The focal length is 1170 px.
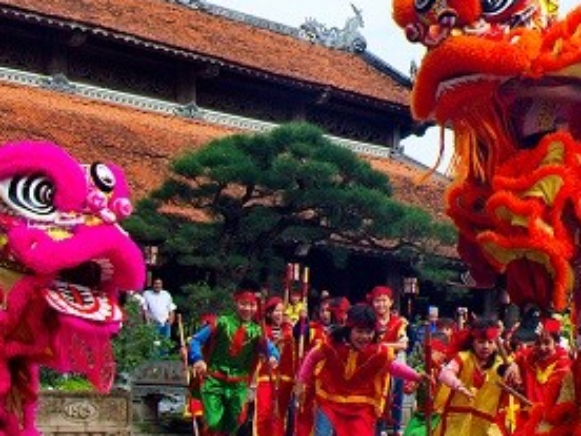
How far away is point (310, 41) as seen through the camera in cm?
2447

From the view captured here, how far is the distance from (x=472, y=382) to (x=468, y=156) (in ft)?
6.85

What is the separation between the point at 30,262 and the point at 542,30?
123 inches

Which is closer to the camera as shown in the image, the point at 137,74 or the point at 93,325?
the point at 93,325

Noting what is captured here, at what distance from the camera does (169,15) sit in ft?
70.5

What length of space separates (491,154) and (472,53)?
66 centimetres

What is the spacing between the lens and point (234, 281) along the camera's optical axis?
15305mm

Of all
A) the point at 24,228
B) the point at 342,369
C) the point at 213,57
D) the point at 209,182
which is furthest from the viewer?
the point at 213,57

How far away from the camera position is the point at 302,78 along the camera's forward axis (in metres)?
21.1

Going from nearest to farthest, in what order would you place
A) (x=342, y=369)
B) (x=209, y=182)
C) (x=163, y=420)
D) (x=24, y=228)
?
(x=24, y=228) → (x=342, y=369) → (x=163, y=420) → (x=209, y=182)

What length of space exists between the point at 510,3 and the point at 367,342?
7.85 ft

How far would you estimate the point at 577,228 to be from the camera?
691 cm

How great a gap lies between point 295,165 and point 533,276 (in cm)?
892

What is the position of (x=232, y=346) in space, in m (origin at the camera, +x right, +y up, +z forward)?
(-0.46, -1.03, 9.35)

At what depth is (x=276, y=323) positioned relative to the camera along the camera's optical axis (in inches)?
389

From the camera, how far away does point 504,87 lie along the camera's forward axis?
658 centimetres

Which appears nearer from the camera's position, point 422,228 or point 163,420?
point 163,420

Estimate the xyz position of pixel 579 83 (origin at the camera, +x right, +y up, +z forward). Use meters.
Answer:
(1.60, 0.75, 6.51)

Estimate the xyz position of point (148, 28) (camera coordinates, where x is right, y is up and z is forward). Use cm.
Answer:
(-246, 328, 2008)

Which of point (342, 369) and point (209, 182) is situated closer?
point (342, 369)

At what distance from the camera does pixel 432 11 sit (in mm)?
6606

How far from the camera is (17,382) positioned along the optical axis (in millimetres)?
6374

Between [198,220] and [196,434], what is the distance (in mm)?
5771
